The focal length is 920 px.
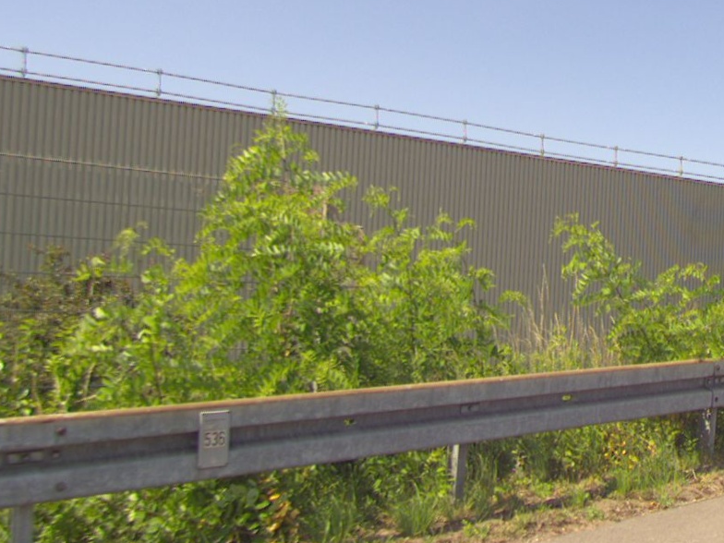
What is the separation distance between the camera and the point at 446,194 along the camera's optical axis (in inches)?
1134

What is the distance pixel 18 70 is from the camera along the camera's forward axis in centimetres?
2458

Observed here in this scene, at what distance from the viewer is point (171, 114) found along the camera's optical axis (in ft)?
84.4

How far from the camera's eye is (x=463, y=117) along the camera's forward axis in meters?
29.2

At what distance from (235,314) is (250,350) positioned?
0.47 meters

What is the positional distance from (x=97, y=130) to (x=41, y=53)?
2145 millimetres

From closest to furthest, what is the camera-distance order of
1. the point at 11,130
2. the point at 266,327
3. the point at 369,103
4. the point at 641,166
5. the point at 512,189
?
the point at 266,327, the point at 11,130, the point at 369,103, the point at 512,189, the point at 641,166

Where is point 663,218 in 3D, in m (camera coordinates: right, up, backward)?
(10.95, 1.87, -32.17)

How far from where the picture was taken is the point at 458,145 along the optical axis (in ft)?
95.0

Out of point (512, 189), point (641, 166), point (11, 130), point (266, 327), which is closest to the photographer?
point (266, 327)

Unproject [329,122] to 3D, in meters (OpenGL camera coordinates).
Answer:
(-0.85, 4.17, -27.33)

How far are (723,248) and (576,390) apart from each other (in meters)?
31.1

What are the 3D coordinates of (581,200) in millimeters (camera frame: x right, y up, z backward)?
(7532, 2364, -30810)

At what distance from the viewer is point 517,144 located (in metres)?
30.0

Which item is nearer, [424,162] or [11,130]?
[11,130]

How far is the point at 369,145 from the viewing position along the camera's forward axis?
27.8 m

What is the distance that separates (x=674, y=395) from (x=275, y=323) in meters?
2.36

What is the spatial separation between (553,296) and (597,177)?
4378 millimetres

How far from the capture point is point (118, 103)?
25.3 meters

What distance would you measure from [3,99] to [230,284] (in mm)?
20810

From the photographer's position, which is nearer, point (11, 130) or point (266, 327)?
point (266, 327)

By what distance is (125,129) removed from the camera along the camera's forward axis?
2533 centimetres

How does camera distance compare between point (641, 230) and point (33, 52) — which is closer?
point (33, 52)
